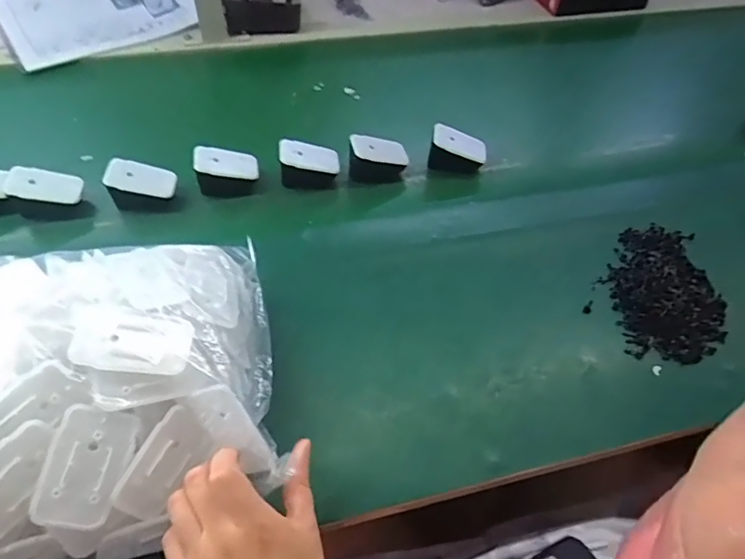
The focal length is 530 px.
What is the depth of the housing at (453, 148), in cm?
65.5
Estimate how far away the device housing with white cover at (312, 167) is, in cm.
63.1
